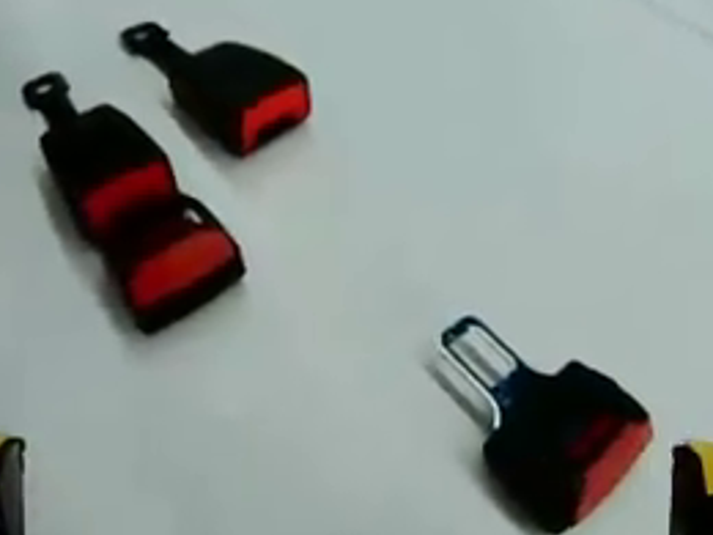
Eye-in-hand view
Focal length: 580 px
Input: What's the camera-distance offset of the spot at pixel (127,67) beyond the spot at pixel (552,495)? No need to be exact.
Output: 15 cm
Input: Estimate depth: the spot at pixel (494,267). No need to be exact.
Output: 26 cm
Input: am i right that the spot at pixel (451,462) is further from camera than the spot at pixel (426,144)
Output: no
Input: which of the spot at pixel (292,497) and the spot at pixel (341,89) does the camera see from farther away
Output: the spot at pixel (341,89)
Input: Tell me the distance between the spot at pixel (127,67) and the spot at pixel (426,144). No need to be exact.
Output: 20 cm
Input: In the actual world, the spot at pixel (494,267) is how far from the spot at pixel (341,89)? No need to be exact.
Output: 15 cm
